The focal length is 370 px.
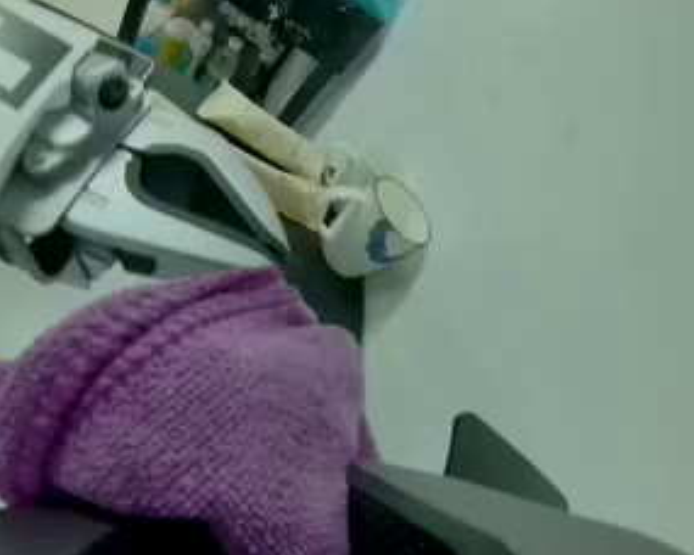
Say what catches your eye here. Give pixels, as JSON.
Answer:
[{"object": "cloth", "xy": [181, 415]}]

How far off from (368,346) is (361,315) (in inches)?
1.55

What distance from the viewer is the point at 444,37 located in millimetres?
499

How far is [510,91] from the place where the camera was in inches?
13.58

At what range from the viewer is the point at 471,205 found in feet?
1.089

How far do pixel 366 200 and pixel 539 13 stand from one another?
31.3 centimetres

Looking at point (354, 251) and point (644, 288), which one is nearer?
point (644, 288)

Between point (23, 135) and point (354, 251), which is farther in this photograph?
point (354, 251)

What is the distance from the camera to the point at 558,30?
31.6cm

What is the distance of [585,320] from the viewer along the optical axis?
21.2 cm

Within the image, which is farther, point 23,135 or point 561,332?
point 561,332

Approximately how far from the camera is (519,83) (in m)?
0.337

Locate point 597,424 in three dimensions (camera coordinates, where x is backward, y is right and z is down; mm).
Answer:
(-182, 142, 83)

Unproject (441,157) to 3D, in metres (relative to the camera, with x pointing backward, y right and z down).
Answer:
(-0.395, 0.107, -0.133)

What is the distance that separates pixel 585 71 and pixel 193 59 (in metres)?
0.836

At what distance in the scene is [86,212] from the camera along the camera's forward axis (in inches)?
5.94

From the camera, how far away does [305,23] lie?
26.28 inches

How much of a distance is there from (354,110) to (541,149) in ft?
1.471
